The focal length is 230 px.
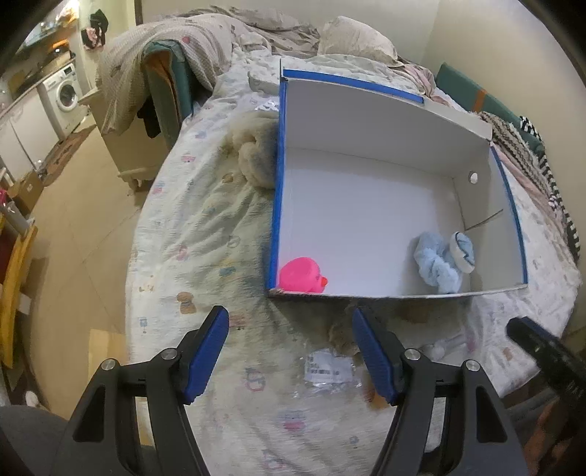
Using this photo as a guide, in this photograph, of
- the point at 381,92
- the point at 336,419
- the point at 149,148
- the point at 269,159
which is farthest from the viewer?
the point at 149,148

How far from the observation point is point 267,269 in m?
0.26

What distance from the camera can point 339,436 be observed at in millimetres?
172

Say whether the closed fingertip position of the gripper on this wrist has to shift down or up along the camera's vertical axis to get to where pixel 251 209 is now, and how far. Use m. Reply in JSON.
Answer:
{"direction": "up", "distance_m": 0.088}

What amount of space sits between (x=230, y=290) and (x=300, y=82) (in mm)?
247

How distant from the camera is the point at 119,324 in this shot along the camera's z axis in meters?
0.64

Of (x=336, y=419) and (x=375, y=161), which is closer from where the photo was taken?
(x=336, y=419)

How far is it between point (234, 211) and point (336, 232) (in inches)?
5.53

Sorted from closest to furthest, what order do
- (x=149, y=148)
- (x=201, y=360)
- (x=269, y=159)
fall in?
(x=201, y=360) → (x=269, y=159) → (x=149, y=148)

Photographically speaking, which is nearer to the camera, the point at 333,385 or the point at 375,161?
the point at 333,385

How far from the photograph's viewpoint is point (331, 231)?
28.5cm

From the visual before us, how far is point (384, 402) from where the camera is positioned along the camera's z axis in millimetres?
192

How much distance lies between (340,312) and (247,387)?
13.4 cm

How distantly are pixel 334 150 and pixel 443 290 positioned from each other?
0.25 m

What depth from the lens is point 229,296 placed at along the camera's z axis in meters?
0.24

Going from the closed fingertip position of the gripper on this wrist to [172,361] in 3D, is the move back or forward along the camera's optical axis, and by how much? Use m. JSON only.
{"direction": "back", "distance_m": 0.059}

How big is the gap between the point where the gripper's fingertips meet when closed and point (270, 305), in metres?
0.12

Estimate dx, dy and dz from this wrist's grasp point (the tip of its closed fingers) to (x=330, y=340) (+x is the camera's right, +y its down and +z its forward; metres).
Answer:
(0.044, 0.066, 0.101)

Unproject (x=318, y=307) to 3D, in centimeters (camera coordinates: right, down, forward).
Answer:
(3.1, 6.6, 24.9)

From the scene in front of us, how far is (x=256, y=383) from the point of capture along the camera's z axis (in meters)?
0.20

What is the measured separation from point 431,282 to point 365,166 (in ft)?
0.64

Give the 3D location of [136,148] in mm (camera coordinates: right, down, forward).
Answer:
(-601, -395, 665)

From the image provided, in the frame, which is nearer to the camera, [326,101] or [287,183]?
[326,101]

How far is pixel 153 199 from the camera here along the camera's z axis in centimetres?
29.2

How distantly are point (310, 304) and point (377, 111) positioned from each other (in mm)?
252

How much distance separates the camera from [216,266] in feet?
0.85

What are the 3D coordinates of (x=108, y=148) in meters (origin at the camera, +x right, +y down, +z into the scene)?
(-0.759, -0.421, 0.641)
